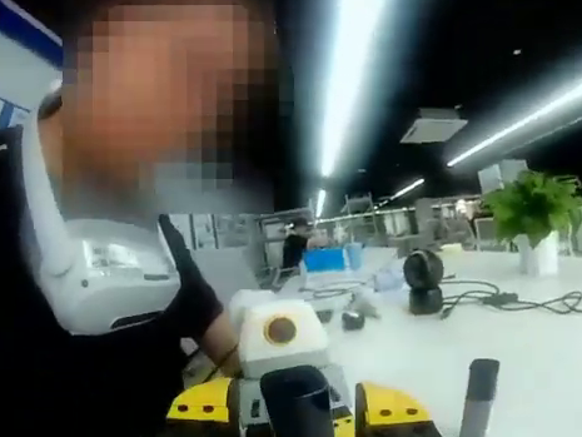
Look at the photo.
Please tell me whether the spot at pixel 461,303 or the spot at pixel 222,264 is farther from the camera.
the spot at pixel 222,264
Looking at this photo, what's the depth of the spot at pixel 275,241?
about 16.6 ft
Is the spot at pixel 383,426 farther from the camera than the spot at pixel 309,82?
no
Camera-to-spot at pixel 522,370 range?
about 0.6 ft
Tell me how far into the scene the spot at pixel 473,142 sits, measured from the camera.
about 12.5 ft
